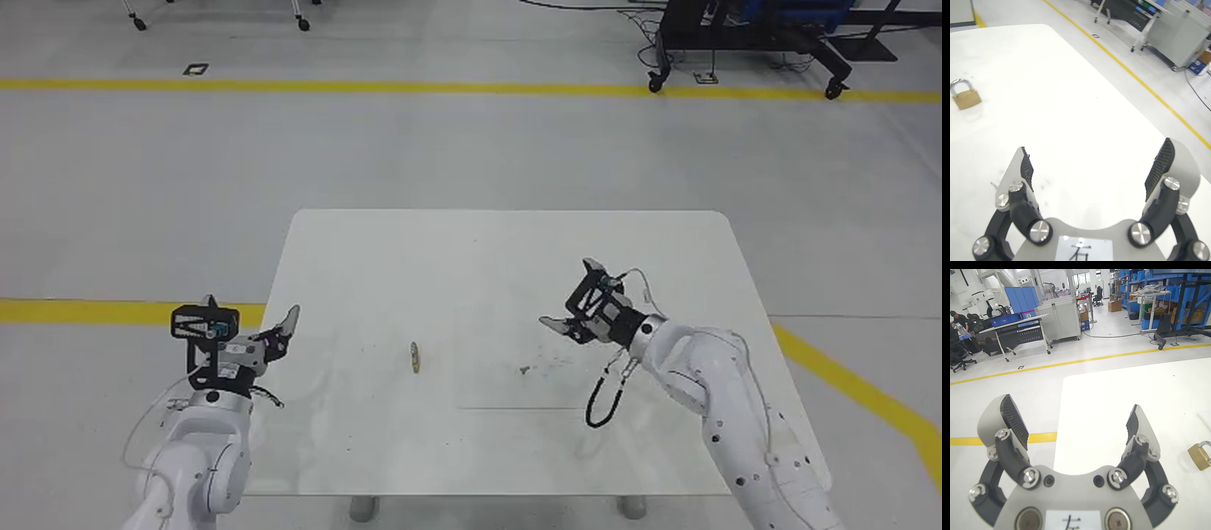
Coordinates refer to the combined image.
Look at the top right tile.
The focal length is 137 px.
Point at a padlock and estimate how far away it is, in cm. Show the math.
Position in the image: (965, 99)
Opposite edges: (957, 79), (970, 107)
Span in the image = √((970 - 957)² + (107 - 79)²) = 31 px
Actual span ≈ 5.8 cm
Distance = focal length × actual span / span in the image = 137 × 5.8 / 31 = 25.6 cm
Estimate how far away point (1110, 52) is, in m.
2.281
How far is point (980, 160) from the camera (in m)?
0.229
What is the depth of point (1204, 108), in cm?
229.4
